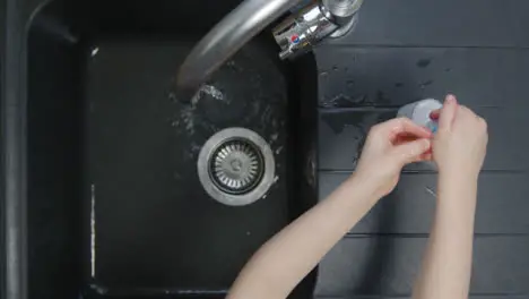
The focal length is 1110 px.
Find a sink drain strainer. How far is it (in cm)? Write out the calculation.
Pixel: (236, 167)
Endpoints: (222, 130), (251, 202)
Span in pixels = sqrt((251 - 222)**2 + (202 - 130)**2) = 78 px
Physical span ~ 11.2 cm
Depth = focal length * physical span / span in pixels = 1110 * 11.2 / 78 = 159.4 cm
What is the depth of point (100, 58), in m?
1.611
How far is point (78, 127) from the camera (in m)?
1.596
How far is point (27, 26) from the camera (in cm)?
143.6
